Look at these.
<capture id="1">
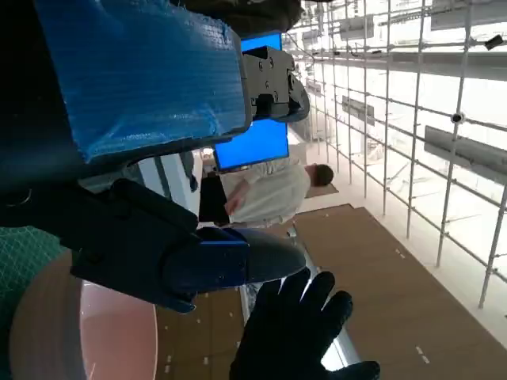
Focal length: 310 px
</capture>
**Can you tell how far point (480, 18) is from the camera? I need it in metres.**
Around 2.03m.

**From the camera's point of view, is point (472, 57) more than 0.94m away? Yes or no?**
yes

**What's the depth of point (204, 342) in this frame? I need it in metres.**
2.21m or so.

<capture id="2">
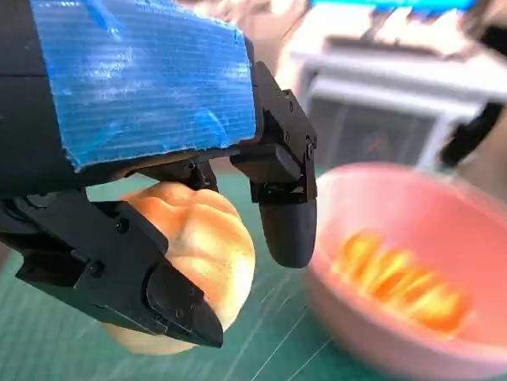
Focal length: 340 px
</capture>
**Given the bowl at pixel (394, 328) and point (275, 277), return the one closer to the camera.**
The bowl at pixel (394, 328), it seems.

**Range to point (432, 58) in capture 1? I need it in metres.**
It's about 2.48m away.

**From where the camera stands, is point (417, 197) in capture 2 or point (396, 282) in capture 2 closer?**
Point (396, 282) in capture 2 is closer to the camera.

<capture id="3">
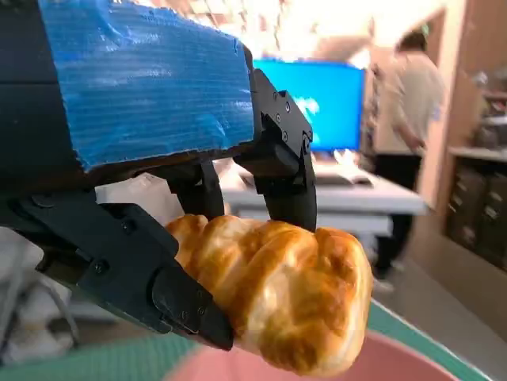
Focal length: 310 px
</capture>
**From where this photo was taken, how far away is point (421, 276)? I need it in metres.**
Its depth is about 2.06m.

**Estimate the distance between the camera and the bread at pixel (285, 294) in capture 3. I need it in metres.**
Roughly 0.13m from the viewpoint.

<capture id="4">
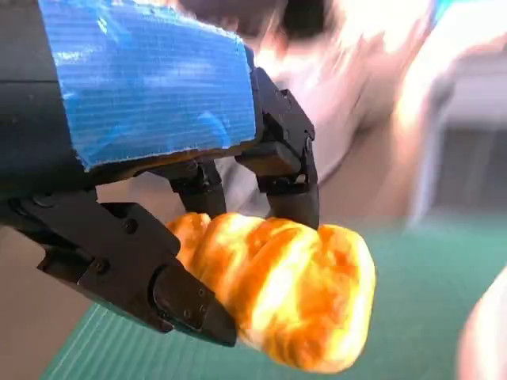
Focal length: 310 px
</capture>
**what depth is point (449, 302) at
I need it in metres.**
0.24m from the camera.

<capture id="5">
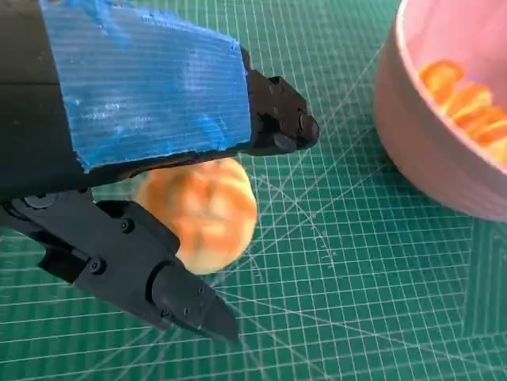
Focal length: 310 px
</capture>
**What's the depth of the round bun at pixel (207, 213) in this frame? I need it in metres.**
Approximately 0.14m.

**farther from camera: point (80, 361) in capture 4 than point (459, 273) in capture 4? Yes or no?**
no

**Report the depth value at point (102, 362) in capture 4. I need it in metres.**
Approximately 0.23m.

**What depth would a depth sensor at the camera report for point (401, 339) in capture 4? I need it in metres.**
0.22m or so.

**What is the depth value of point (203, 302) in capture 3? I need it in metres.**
0.11m from the camera.

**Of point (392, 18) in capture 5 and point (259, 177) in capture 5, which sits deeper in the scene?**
Point (392, 18) in capture 5 is deeper.

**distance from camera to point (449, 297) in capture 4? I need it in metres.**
Approximately 0.25m.

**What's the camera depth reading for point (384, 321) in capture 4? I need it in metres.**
It's 0.24m away.

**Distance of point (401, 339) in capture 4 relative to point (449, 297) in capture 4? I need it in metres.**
Straight line: 0.06m.

